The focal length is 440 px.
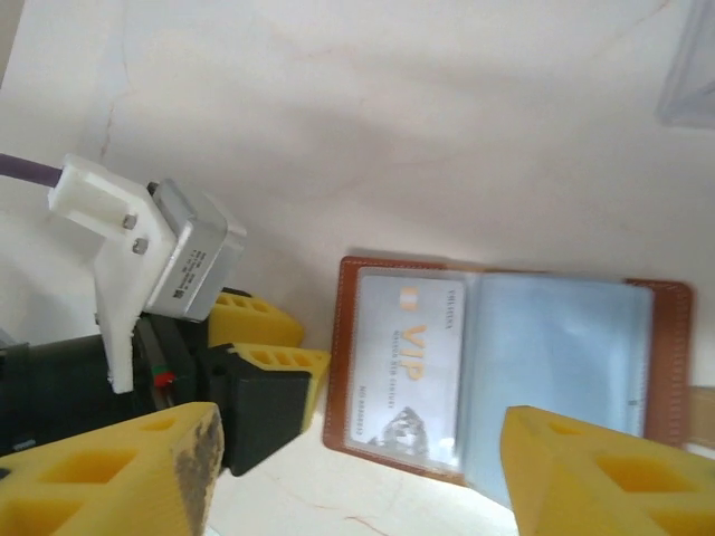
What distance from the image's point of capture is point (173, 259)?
0.151 m

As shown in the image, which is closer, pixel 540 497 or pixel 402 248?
pixel 540 497

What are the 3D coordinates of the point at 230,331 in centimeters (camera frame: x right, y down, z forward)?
(-6.6, 3.3, 23.1)

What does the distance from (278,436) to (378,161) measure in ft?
0.494

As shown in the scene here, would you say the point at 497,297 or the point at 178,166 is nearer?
the point at 497,297

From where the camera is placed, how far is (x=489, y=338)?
0.656 ft

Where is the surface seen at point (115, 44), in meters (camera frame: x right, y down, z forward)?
(-0.200, -0.187, 0.363)

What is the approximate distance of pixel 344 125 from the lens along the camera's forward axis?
0.255 m

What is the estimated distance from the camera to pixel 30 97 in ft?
1.377

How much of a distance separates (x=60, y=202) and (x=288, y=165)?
0.443ft

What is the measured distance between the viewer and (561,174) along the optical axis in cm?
20.0

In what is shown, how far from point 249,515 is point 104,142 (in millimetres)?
307

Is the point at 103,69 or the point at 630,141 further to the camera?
the point at 103,69

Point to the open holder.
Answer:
(497,370)

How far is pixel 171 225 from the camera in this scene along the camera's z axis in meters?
0.154

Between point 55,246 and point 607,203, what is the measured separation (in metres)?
0.418

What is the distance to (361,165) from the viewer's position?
24.7 centimetres

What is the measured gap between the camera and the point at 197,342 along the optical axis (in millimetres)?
222
